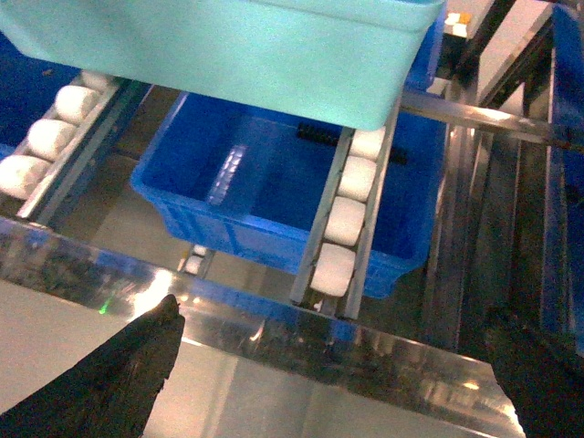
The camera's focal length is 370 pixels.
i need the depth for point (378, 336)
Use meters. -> Maybe 0.203 m.
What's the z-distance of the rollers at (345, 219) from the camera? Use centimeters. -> About 24.2 cm.
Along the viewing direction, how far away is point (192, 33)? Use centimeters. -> 23.0 cm, roughly.
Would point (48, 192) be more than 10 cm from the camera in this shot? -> yes
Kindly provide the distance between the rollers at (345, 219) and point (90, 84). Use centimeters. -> About 24.3 cm.
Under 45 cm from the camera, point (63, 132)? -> yes
